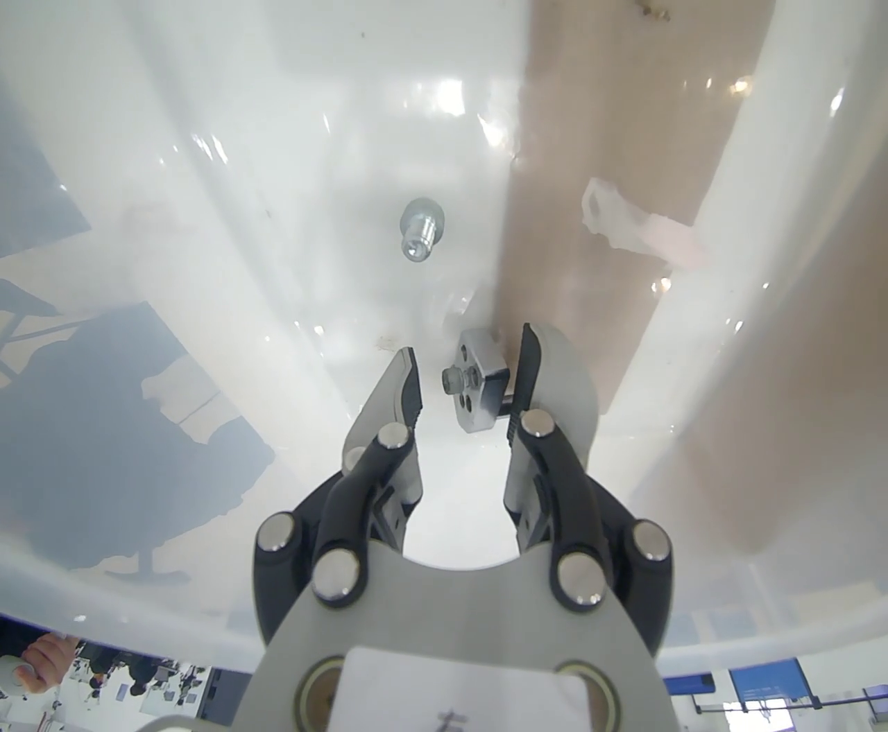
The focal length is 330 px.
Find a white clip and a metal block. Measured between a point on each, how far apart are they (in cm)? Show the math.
White clip: pixel (638, 232), depth ≈ 10.3 cm
Metal block: pixel (476, 385), depth ≈ 11.4 cm
Offset in the image plane ≈ 7.0 cm
Depth offset = 11.4 - 10.3 = 1.1 cm
Distance = √(offset in the image plane² + depth offset²) = √(7.0² + 1.1²) = 7.1 cm
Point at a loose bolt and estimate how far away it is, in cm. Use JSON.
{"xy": [419, 235], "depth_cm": 8.7}
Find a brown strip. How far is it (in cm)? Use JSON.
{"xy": [576, 140], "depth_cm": 8.6}
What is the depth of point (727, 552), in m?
0.137
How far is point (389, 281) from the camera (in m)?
0.115
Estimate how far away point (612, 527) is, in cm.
7.1
